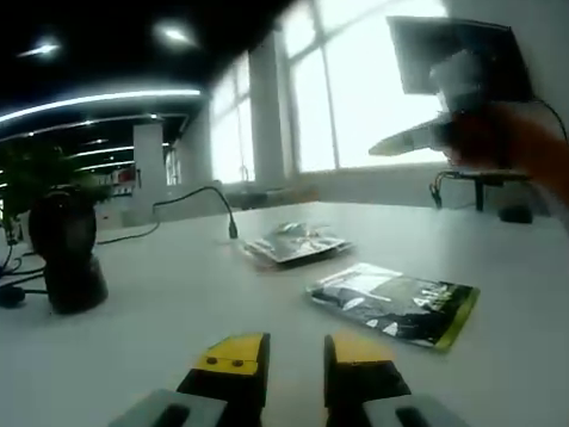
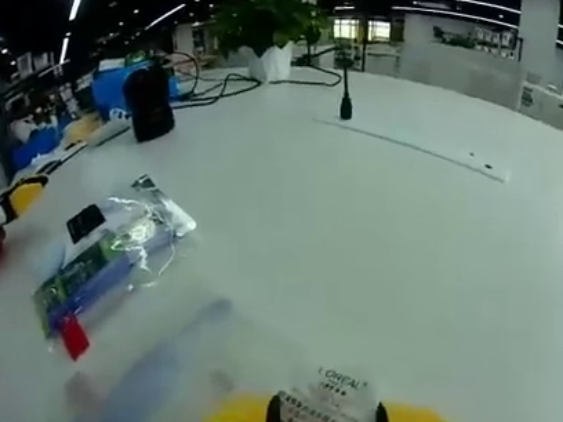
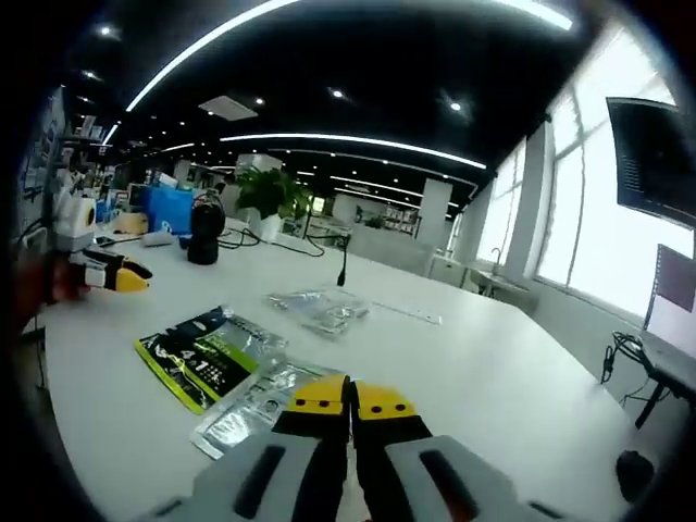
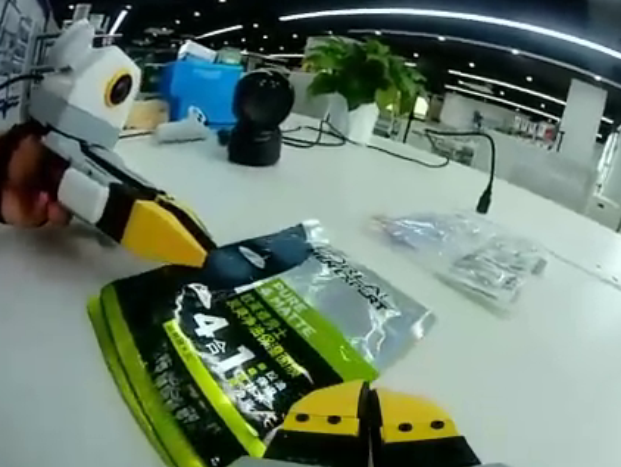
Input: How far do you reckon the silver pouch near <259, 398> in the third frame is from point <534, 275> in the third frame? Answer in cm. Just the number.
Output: 225.0
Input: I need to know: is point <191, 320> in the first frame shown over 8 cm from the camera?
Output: Yes.
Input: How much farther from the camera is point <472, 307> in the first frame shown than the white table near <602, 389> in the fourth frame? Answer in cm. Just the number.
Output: 5.1
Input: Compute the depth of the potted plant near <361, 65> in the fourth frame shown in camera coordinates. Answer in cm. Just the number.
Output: 72.7
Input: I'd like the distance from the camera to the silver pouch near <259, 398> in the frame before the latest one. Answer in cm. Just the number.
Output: 16.6
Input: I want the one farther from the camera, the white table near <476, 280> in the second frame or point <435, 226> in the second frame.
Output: point <435, 226> in the second frame
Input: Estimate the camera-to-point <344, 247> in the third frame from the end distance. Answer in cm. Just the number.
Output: 19.9
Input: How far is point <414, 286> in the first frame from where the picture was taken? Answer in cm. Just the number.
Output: 22.0
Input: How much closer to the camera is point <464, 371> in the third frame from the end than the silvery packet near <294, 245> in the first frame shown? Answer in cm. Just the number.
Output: 29.6
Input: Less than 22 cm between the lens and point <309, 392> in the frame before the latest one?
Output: Yes.
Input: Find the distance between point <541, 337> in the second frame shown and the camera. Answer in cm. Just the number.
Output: 11.0
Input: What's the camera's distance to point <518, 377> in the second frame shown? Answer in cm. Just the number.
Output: 9.6
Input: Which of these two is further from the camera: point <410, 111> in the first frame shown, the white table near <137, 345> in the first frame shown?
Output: point <410, 111> in the first frame shown
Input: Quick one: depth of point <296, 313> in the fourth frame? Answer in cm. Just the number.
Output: 15.3
